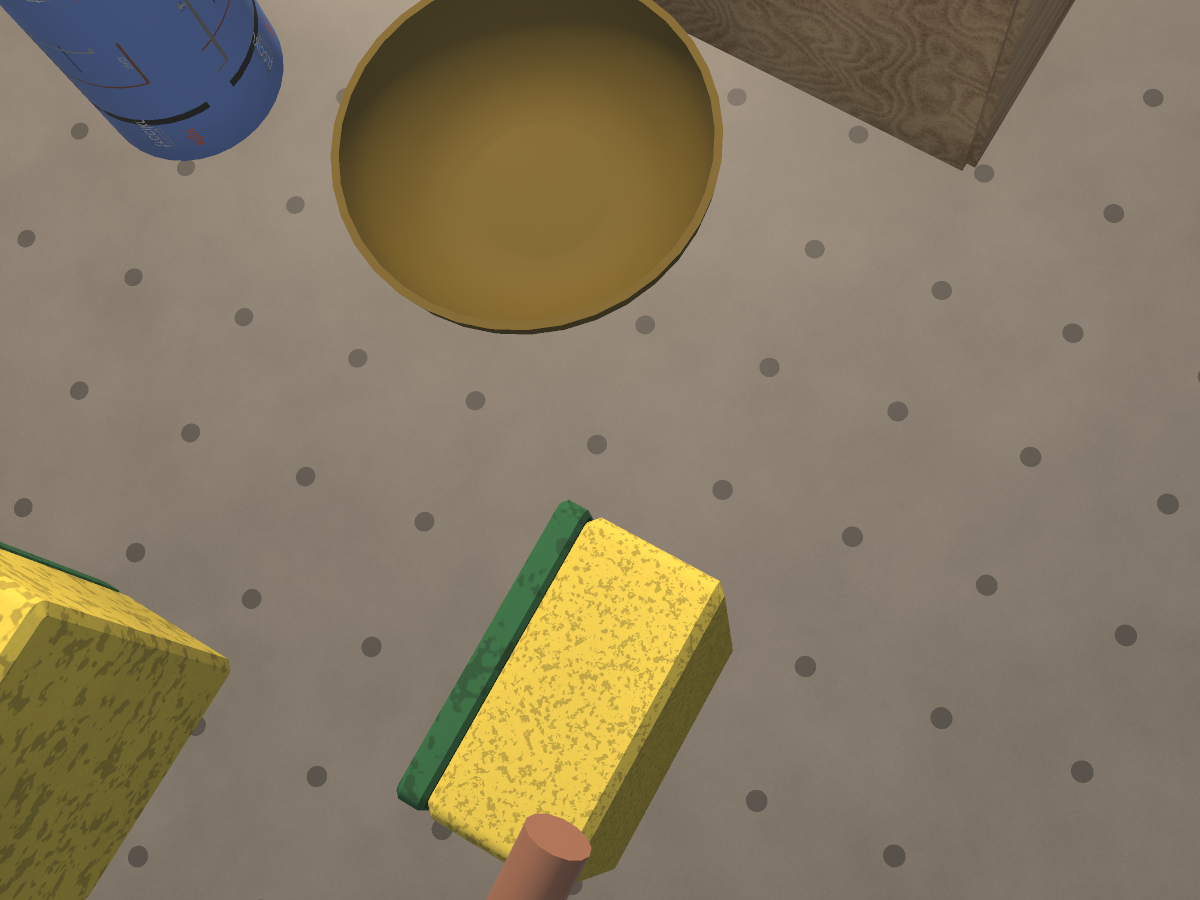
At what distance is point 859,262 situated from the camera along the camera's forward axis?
55.0cm

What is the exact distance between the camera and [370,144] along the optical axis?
55.3 cm

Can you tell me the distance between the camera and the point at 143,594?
54.8 cm

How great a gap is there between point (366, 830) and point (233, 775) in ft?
0.174

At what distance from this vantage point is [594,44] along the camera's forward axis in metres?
0.562

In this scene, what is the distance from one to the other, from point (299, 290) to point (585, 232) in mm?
113

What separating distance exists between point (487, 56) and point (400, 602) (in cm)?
21.1

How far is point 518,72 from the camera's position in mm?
572

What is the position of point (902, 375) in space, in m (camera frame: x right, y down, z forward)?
(0.110, -0.027, 0.538)

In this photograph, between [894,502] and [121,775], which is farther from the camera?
[894,502]

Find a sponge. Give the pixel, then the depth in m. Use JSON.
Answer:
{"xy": [575, 692], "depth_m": 0.263}

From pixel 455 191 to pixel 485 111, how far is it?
0.034 metres

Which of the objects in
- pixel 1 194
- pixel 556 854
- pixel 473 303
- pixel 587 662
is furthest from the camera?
pixel 1 194

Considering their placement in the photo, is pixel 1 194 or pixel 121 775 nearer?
pixel 121 775

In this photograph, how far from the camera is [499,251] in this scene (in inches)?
22.13

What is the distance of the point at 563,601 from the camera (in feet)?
0.877

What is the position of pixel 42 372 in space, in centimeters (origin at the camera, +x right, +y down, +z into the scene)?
(-21.7, -3.0, 57.4)

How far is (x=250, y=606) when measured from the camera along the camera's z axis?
1.781ft
